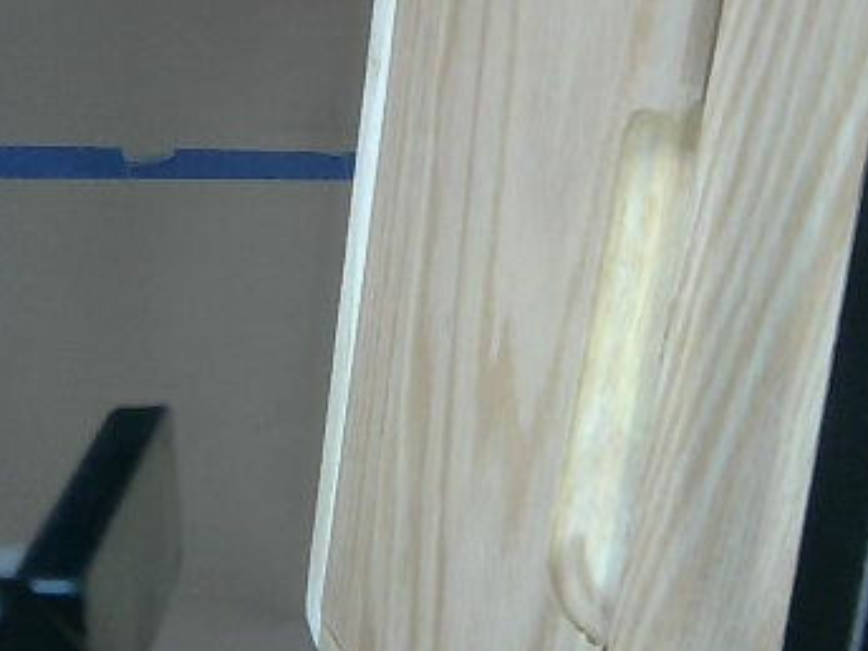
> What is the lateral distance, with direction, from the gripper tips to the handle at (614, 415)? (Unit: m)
0.024m to the right
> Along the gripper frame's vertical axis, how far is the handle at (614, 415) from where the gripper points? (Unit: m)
0.038m down
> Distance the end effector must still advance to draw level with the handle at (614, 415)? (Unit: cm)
9.1cm
